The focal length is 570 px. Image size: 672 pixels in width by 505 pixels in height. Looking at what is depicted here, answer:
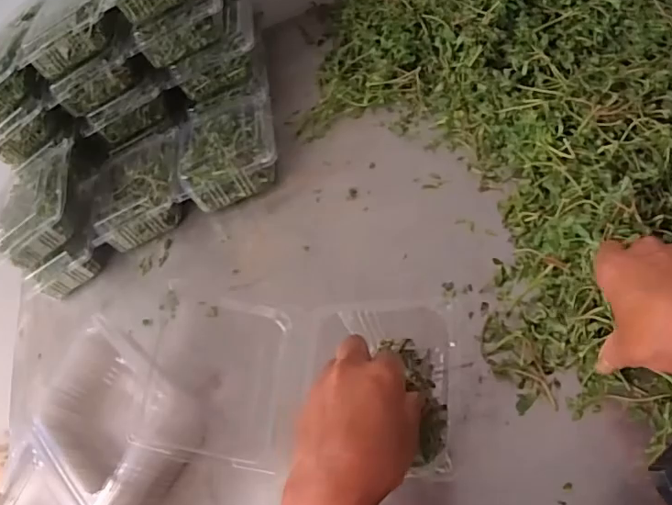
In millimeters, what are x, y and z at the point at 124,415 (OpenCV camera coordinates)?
(-192, 133, 462)

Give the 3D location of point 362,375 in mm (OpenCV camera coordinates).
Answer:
(16, 74, 336)

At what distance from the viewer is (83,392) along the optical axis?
467 millimetres

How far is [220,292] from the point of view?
0.536 metres

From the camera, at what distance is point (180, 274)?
1.881 feet

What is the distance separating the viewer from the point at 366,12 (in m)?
0.684

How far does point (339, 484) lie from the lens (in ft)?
0.944

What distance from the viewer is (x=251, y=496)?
41.7cm

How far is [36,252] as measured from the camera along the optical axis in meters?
0.572

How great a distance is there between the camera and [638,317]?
273 mm

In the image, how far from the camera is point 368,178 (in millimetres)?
570

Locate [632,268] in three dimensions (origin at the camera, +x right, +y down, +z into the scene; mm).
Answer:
(171, 4, 296)
